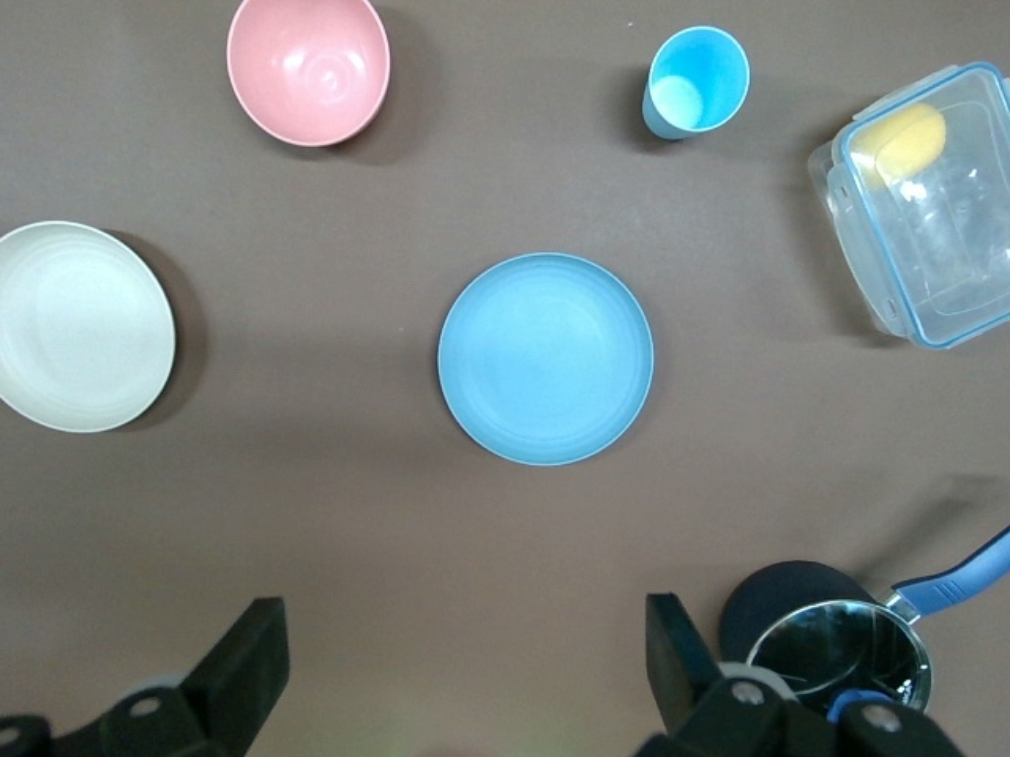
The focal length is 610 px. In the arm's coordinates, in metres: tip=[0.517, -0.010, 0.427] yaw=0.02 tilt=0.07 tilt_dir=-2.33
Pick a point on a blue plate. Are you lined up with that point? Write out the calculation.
Blue plate: at (545, 347)
Spot straight below the gripper: (514, 369)
Error right in the picture: about 0.028 m
Error up in the picture: about 0.021 m
Picture right, in the arm's axes = (cos(yaw), sin(yaw)) = (cos(0.02), sin(0.02)) = (1.000, 0.020)
Picture up, in the arm's axes = (-sin(yaw), cos(yaw)) = (-0.020, 1.000)
Move = error right * picture right + error up * picture up = 0.028 * (1.000, 0.020) + 0.021 * (-0.020, 1.000) = (0.028, 0.022) m
Goal = tip + move = (0.517, -0.010) + (0.028, 0.022) = (0.545, 0.012) m
Distance to move = sqrt(0.028^2 + 0.022^2) = 0.036 m
Lined up (within 0.02 m)? 0.036 >= 0.02, so no
